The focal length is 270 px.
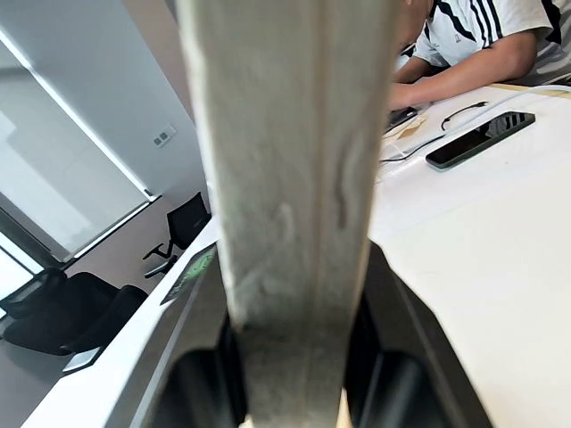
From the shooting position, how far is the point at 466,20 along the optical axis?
0.673 meters

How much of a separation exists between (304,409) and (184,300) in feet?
0.134

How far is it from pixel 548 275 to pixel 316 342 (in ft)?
0.950

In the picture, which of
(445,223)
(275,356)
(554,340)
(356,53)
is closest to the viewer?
(356,53)

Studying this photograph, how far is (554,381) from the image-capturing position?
0.601 ft

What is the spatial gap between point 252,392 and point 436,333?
0.146 feet

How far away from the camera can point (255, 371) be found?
63 millimetres

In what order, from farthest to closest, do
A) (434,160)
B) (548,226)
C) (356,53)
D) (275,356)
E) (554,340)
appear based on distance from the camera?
1. (434,160)
2. (548,226)
3. (554,340)
4. (275,356)
5. (356,53)

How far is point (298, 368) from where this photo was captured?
0.205 feet

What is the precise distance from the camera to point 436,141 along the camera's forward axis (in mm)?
583

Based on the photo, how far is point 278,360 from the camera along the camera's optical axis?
61 mm

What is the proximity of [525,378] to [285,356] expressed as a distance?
234 mm

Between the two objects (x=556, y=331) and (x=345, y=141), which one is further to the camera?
(x=556, y=331)

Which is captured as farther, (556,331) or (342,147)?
(556,331)

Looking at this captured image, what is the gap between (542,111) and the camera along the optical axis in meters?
0.441

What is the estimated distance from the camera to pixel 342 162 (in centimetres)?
4.7

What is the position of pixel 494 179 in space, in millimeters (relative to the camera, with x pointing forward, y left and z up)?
(381, -287, 66)

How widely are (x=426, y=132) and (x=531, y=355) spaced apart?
56.6 cm

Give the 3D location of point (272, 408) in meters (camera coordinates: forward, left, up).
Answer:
(0.068, 0.005, -0.046)

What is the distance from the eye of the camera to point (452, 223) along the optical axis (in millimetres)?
361

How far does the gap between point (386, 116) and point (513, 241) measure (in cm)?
33.1

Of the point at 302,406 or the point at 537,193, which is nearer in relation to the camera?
the point at 302,406

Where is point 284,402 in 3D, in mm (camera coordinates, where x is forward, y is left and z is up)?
(67, 2, -44)
